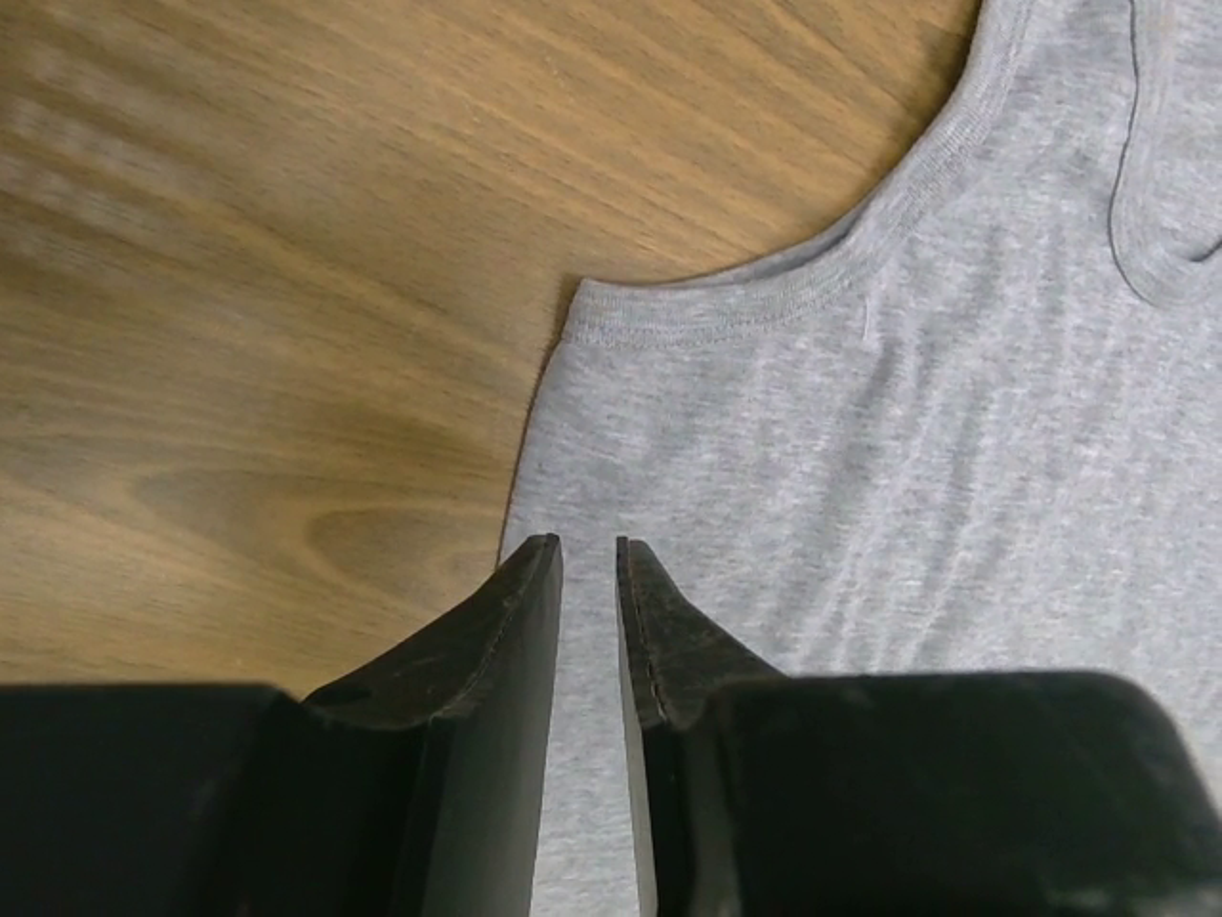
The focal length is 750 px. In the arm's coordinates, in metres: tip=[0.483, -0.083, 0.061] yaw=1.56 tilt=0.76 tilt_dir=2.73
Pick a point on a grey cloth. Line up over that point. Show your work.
Grey cloth: pixel (913, 440)
Where the gripper would land: (538, 506)
Offset right in the picture ≈ 0.112 m
Offset up in the picture ≈ 0.009 m
Picture right, in the arm's axes = (cos(yaw), sin(yaw)) = (cos(1.56), sin(1.56)) = (0.011, 1.000)
Picture up, in the arm's axes = (-sin(yaw), cos(yaw)) = (-1.000, 0.011)
Move = offset right * picture right + offset up * picture up = 0.112 * (0.011, 1.000) + 0.009 * (-1.000, 0.011) = (-0.008, 0.112) m
Goal = tip + move = (0.483, -0.083) + (-0.008, 0.112) = (0.475, 0.029) m
Length of the move = sqrt((-0.008)^2 + 0.112^2) = 0.112 m
Lined up to begin with (within 0.02 m)? 0.112 >= 0.02, so no
